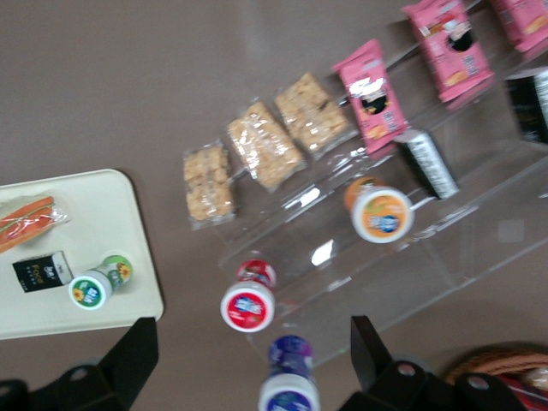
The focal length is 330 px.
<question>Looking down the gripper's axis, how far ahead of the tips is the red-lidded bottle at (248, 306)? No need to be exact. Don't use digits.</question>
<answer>Nineteen centimetres</answer>
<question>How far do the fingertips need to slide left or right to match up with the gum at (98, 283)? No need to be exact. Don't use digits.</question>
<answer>Twenty-four centimetres left</answer>
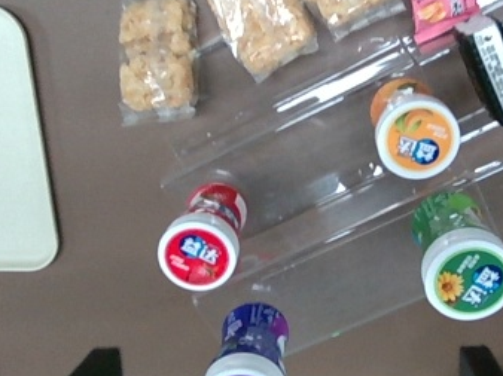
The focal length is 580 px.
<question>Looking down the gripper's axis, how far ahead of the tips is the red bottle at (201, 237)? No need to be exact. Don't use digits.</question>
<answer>Twenty-four centimetres</answer>
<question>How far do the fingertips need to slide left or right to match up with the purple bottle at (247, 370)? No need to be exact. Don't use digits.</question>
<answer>Four centimetres left</answer>
